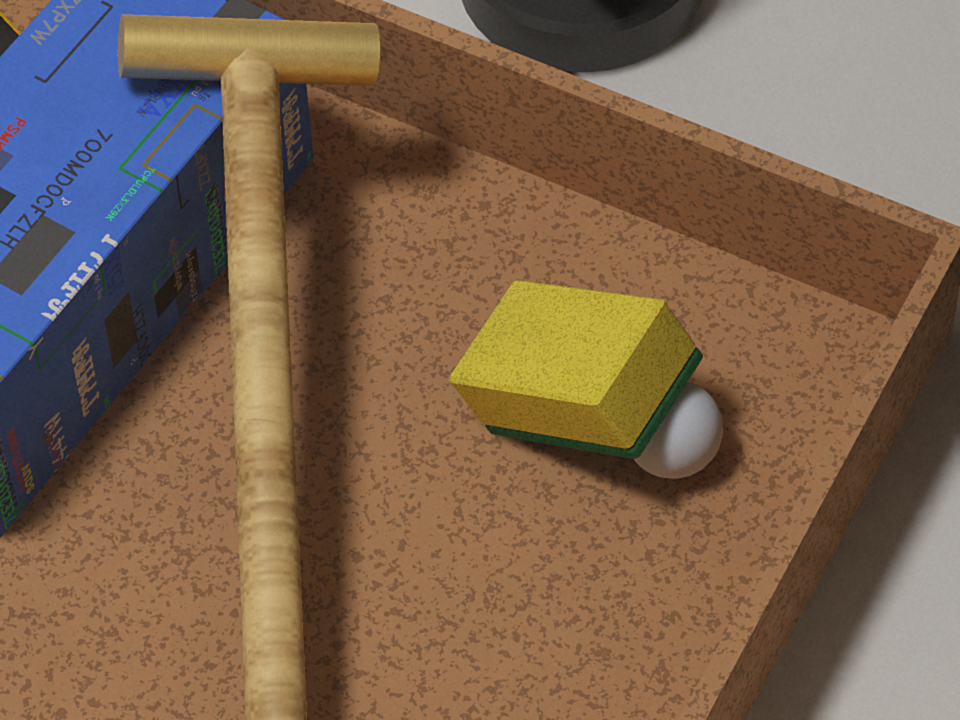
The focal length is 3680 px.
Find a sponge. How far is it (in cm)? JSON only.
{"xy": [577, 368], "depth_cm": 153.8}
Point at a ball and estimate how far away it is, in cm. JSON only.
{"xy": [685, 436], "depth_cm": 155.6}
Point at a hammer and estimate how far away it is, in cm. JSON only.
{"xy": [258, 297], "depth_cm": 152.8}
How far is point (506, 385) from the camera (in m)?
1.56
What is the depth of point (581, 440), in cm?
155.5
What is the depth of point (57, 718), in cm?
153.0
